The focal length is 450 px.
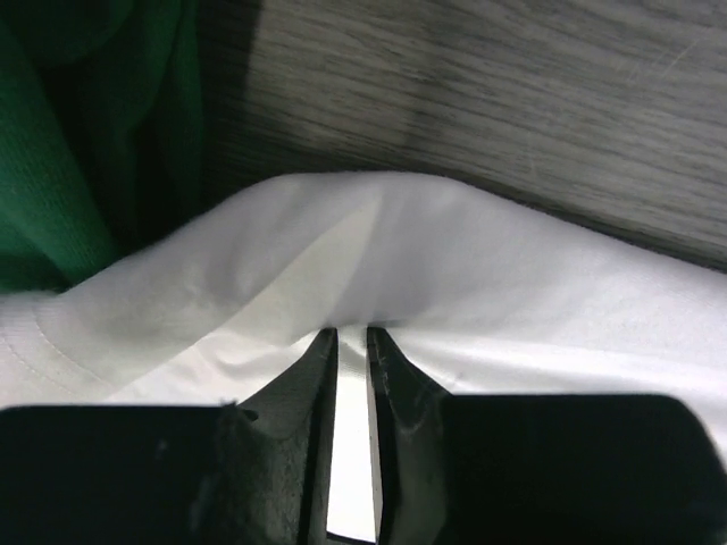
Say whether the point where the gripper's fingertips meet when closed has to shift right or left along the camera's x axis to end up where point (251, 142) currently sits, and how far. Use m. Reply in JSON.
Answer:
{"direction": "left", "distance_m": 0.023}

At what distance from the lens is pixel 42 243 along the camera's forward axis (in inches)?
2.93

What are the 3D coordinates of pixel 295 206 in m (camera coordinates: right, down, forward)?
(-0.016, -0.017, 0.107)

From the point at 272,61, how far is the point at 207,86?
17 mm

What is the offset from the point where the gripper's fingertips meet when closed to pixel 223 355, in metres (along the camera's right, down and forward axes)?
(-0.045, 0.009, 0.002)

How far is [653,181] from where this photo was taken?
3.71 inches

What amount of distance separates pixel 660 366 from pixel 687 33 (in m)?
0.094

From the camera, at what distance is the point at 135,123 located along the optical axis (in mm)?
77

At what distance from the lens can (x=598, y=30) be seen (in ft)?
0.247

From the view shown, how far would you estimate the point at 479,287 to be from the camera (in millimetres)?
119

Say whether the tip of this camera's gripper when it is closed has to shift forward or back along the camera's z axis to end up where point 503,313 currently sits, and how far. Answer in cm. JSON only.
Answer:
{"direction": "back", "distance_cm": 2.6}

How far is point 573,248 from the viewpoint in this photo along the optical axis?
0.352 feet

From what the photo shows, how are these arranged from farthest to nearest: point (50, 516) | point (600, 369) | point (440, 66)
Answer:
1. point (600, 369)
2. point (440, 66)
3. point (50, 516)

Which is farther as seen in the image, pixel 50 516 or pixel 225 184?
pixel 225 184

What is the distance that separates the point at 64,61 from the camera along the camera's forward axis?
0.185ft

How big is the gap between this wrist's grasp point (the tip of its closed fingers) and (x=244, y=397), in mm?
55

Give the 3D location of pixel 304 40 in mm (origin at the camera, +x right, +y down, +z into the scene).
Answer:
(-11, -45, 85)

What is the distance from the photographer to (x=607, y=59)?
0.078 meters

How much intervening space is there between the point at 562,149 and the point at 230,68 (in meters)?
0.071

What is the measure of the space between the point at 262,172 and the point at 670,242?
100 millimetres

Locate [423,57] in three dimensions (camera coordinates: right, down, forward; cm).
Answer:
(1.1, -4.1, 8.4)

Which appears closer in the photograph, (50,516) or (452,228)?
(50,516)

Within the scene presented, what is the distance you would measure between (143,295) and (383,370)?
5.3cm

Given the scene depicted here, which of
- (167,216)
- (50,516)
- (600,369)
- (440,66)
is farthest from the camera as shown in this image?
(600,369)

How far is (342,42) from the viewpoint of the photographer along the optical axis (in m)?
0.084

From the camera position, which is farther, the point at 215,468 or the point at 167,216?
the point at 167,216

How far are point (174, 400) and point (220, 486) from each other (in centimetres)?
16.4
